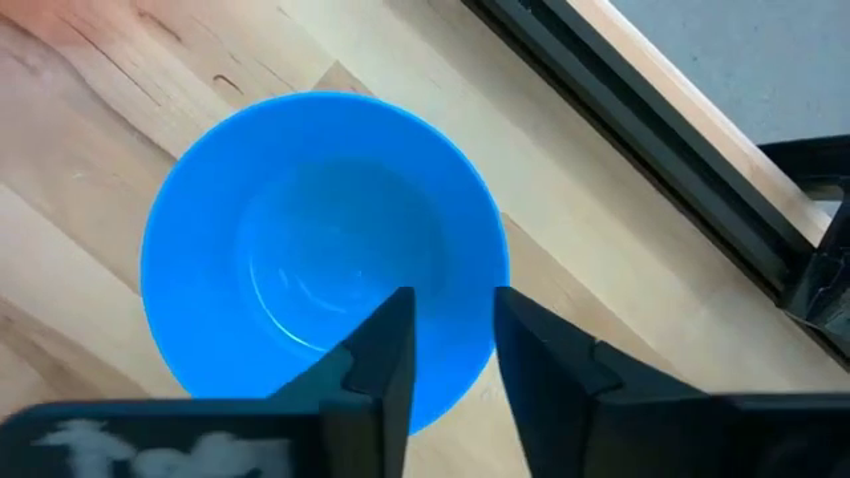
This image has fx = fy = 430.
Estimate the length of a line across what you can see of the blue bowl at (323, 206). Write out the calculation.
Physical size ≈ 11.8 cm
Edges: (147, 225), (506, 283)
Size in the image = sqrt((506 - 147)^2 + (283 - 225)^2) = 364 px
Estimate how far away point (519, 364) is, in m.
0.087
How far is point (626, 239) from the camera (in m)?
0.188
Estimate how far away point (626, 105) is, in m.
0.172
